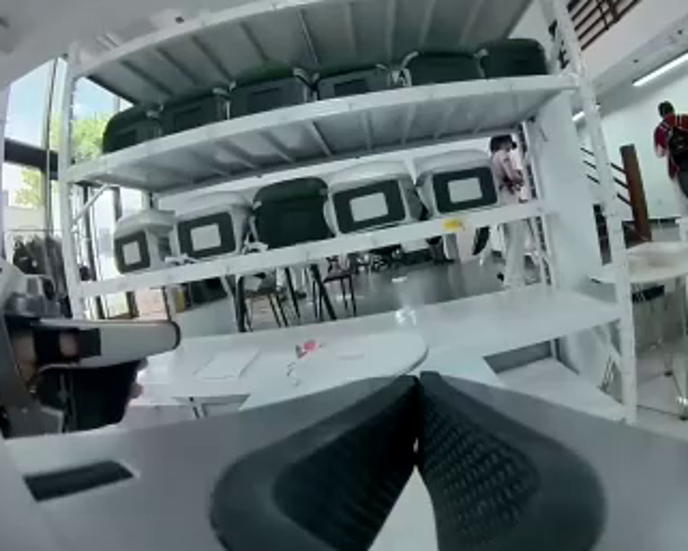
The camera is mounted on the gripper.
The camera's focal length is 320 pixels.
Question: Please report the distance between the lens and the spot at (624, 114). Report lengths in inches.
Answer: 142.2

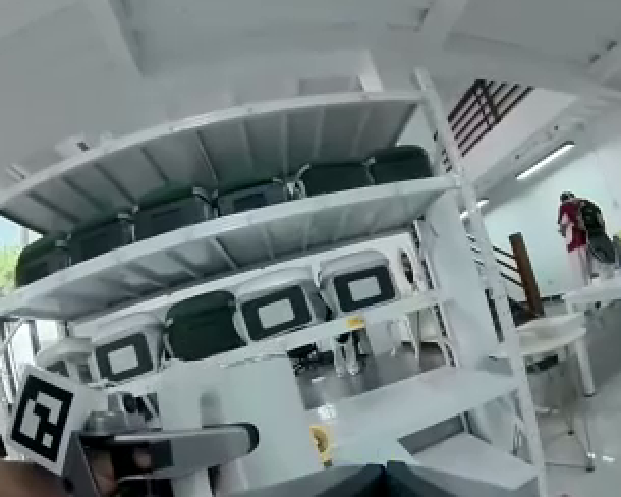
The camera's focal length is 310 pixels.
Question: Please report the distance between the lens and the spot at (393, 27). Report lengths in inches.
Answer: 82.0

